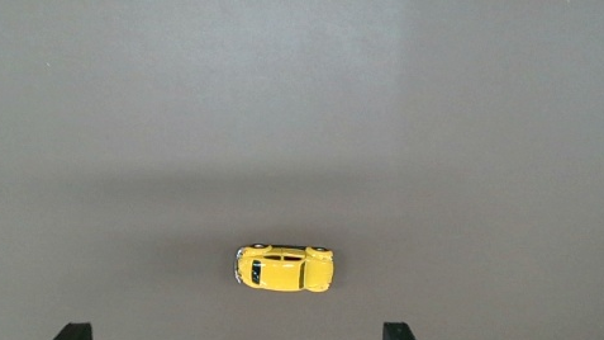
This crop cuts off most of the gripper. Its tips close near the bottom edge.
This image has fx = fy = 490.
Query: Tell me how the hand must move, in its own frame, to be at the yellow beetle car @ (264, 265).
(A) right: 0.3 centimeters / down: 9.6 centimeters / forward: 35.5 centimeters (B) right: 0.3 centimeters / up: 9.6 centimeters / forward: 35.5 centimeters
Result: A
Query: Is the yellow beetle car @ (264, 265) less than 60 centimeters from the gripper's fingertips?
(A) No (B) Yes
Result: B
